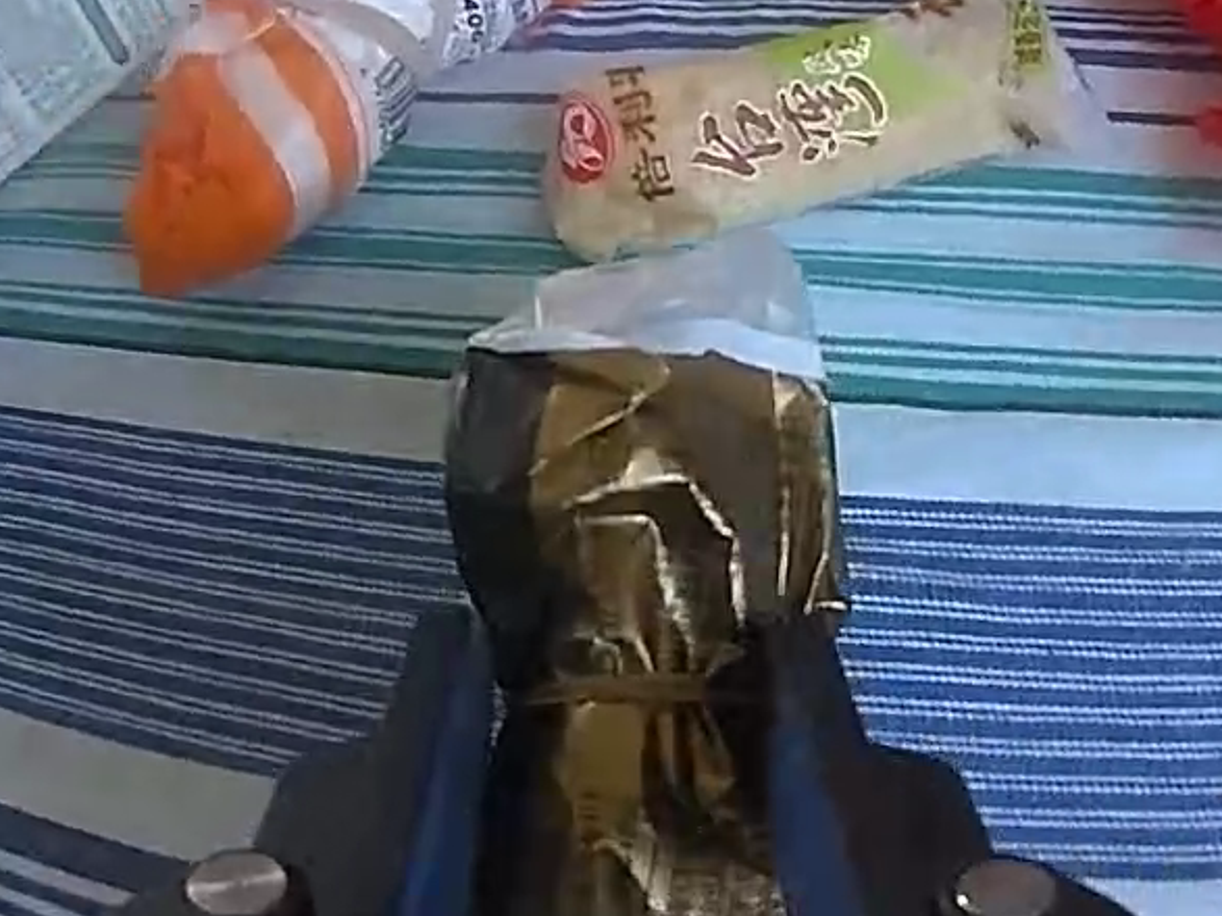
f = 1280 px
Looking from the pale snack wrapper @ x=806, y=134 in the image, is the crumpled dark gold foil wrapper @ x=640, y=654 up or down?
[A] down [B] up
A
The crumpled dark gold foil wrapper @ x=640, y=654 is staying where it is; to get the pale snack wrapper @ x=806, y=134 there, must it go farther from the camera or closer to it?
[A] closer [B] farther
A
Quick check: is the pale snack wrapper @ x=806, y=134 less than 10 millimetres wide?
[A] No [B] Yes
A
